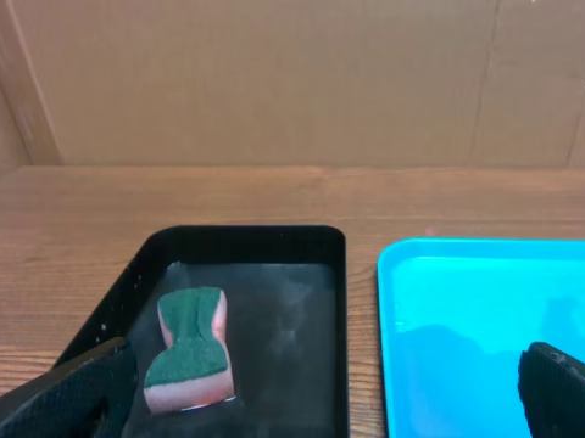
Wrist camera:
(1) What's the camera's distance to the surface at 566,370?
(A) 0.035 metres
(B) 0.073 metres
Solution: B
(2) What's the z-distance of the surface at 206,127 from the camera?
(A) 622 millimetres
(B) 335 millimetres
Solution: A
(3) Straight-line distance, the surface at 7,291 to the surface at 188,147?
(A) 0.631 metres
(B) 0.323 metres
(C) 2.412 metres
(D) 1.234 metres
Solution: B
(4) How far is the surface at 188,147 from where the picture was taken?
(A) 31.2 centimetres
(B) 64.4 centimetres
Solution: B
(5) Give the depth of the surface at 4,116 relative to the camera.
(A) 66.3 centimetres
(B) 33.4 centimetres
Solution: A
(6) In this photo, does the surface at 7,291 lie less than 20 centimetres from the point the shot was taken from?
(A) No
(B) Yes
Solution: A
